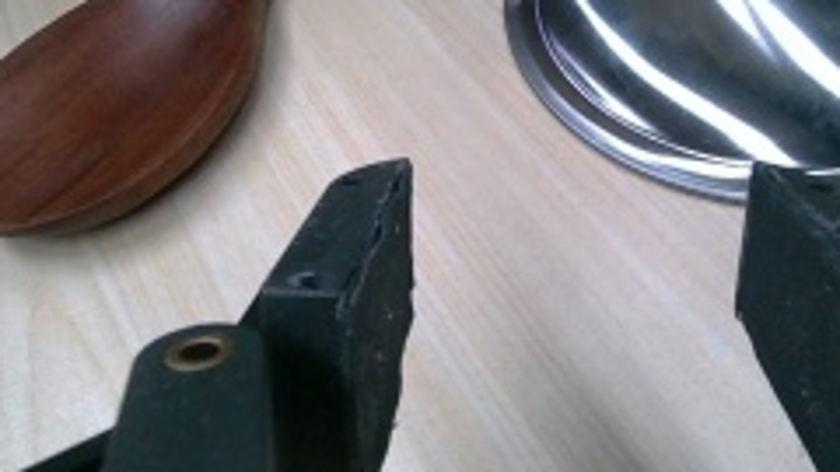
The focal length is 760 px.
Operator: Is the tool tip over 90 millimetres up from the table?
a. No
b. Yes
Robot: a. No
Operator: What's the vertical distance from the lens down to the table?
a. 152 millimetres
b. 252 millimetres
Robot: a. 152 millimetres
